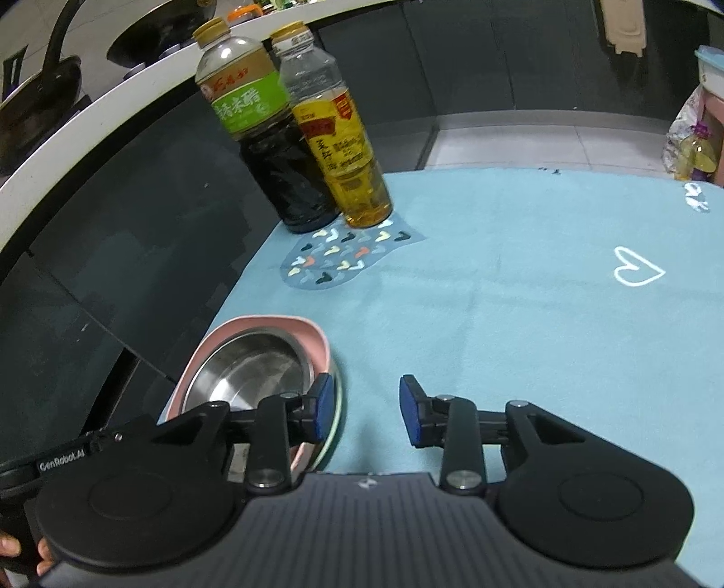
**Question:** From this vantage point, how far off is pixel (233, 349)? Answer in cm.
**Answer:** 24.7 cm

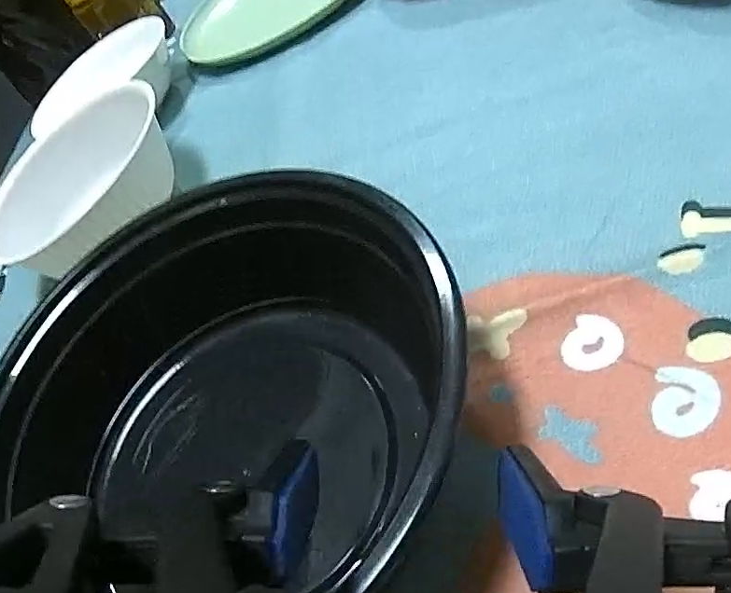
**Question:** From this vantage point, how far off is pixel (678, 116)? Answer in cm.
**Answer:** 22.2 cm

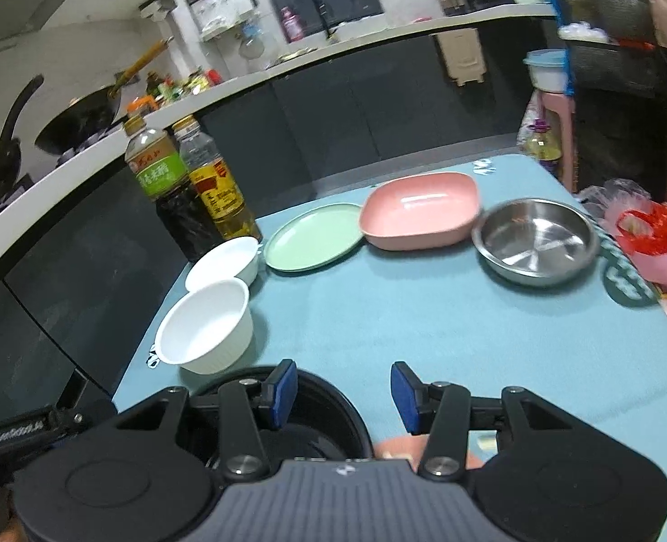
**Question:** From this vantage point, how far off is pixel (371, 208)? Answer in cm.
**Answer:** 41.0 cm

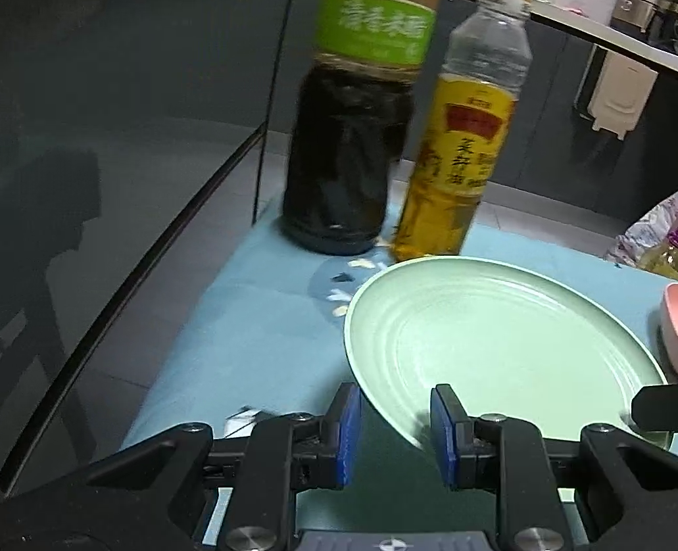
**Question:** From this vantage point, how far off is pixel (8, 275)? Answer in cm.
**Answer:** 24.5 cm

